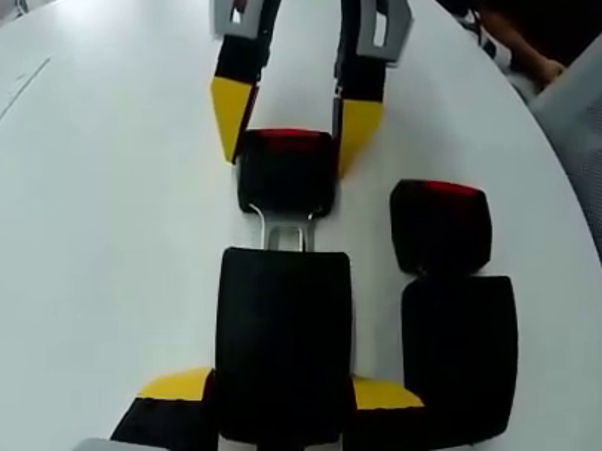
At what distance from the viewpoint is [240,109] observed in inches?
6.11

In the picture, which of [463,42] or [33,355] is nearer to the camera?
[33,355]

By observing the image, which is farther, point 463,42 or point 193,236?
point 463,42

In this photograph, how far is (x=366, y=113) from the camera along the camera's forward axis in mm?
155

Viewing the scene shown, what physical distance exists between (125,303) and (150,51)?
0.834 feet

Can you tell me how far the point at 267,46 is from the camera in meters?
0.15

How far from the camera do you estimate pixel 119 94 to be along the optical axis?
216mm

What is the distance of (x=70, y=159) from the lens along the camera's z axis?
178 mm

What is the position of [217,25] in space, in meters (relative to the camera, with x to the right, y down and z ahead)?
(-0.041, -0.103, 0.133)

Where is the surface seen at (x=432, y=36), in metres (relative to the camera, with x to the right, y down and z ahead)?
(0.168, -0.232, 0.315)

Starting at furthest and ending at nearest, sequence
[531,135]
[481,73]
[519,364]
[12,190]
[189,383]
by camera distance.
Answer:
[481,73] > [531,135] > [12,190] > [519,364] > [189,383]

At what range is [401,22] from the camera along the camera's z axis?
0.423ft

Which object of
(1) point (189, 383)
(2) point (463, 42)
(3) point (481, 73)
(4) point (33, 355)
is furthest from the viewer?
(2) point (463, 42)

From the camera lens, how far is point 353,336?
13.9 centimetres

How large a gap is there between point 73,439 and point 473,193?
0.24 m

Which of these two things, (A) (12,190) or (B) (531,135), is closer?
(A) (12,190)

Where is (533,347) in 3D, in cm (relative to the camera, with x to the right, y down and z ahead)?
(13.9, 7.1, 13.8)

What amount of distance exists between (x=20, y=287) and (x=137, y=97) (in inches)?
6.68

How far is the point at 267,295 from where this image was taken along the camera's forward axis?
109mm

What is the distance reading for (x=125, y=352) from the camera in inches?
4.85

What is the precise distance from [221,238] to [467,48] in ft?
1.25

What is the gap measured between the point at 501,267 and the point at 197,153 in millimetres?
202

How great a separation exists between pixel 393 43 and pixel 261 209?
0.11 metres
